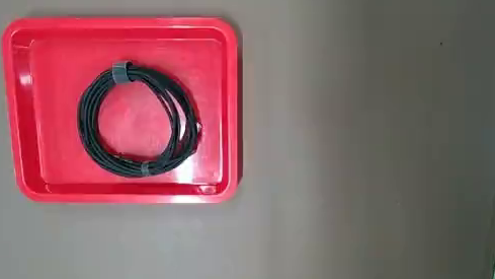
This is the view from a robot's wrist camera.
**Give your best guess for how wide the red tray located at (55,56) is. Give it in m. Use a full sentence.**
Side to side, the width of the red tray located at (55,56) is about 0.335 metres.

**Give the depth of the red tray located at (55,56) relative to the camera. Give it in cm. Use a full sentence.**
The camera sees the red tray located at (55,56) at a depth of 58.1 centimetres.

